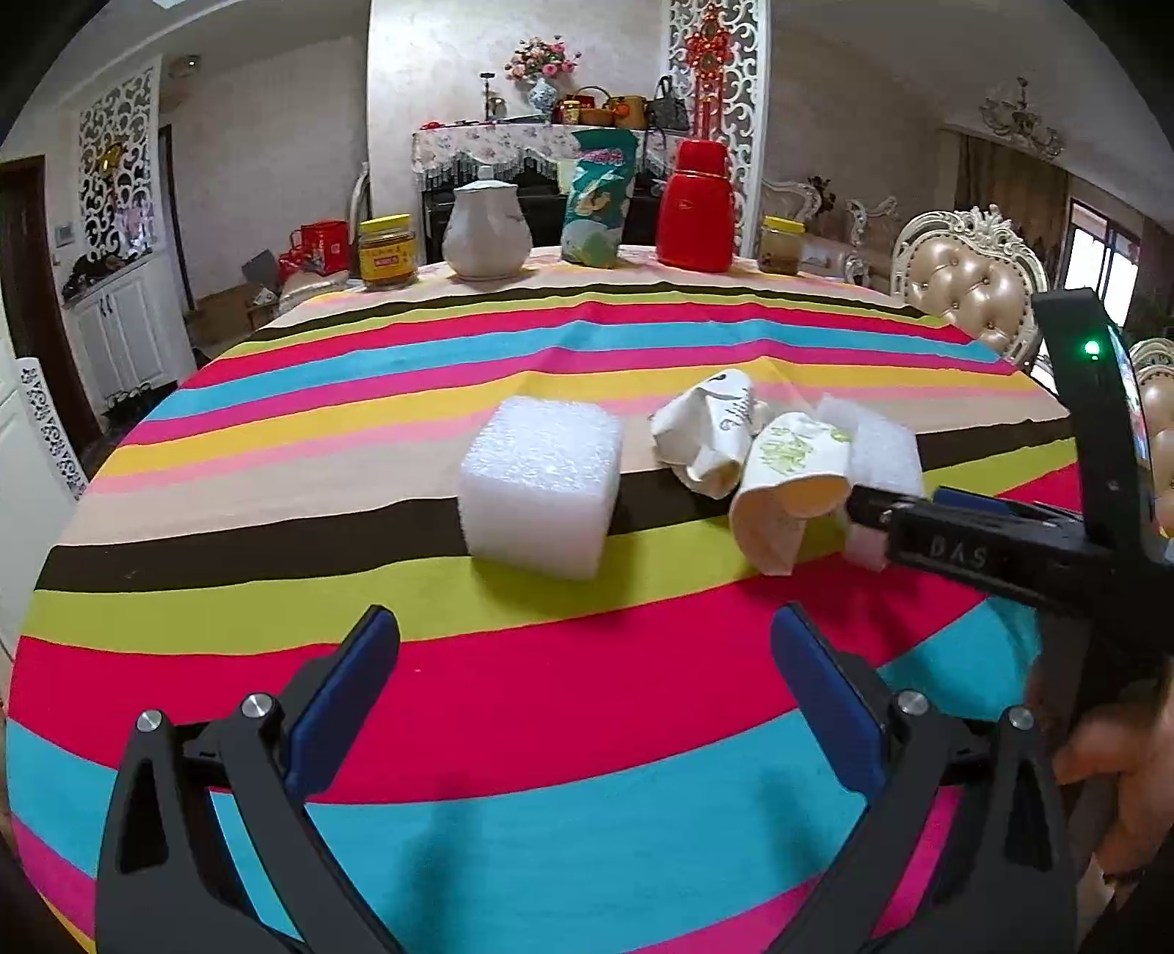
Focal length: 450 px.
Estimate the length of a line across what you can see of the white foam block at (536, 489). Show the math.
Actual size ~ 7.9 cm
Edges: (519, 568), (556, 400)
Size in the image = sqrt((556 - 519)**2 + (568 - 400)**2) = 172 px
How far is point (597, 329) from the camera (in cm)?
43.0
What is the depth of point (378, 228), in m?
0.525
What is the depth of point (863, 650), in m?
0.164
